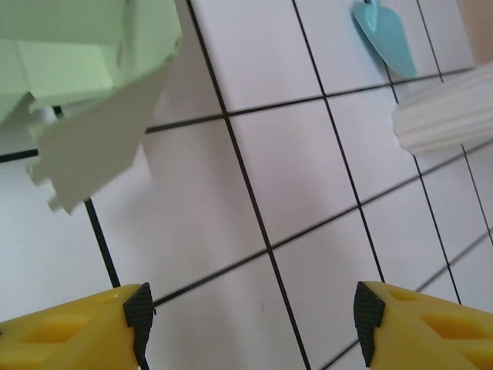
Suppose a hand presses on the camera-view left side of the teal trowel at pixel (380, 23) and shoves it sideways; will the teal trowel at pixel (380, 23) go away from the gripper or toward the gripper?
away from the gripper
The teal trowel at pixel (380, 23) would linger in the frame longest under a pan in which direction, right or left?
right
